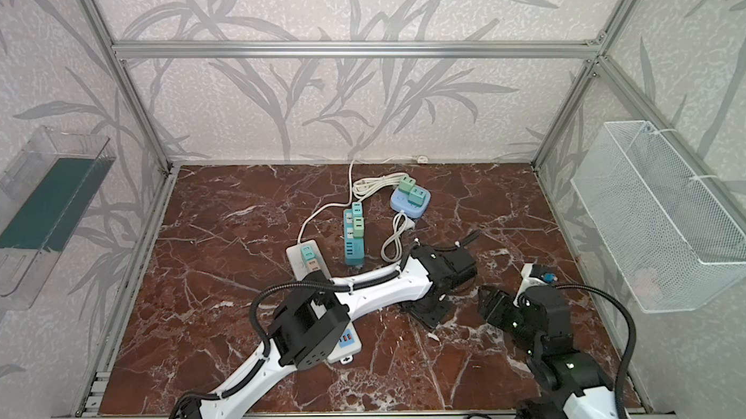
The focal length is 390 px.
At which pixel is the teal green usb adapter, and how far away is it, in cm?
(416, 195), 107.5 cm
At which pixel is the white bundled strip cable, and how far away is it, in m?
(362, 186), 1.154 m
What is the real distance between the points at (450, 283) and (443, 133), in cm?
65.1
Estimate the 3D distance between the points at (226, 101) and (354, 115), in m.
0.370
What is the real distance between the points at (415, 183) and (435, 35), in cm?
39.0
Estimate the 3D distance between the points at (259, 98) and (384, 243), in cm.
53.4
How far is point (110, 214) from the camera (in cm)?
100.6
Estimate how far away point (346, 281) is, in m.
0.599
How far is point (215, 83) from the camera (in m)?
1.069
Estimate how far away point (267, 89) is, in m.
1.087
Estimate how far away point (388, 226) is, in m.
1.089
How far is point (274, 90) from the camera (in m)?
1.090
